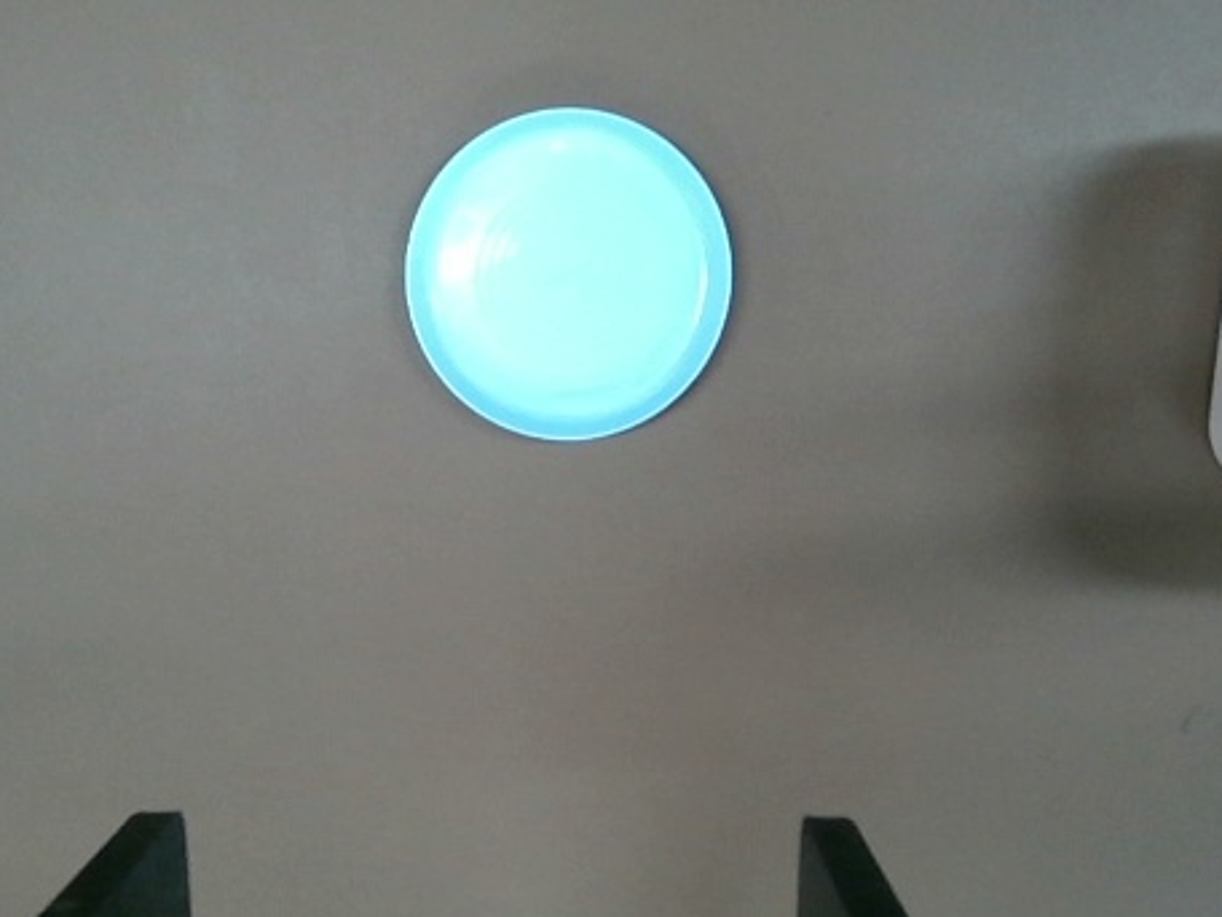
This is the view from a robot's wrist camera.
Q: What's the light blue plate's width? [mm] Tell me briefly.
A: The real width of the light blue plate is roughly 183 millimetres.
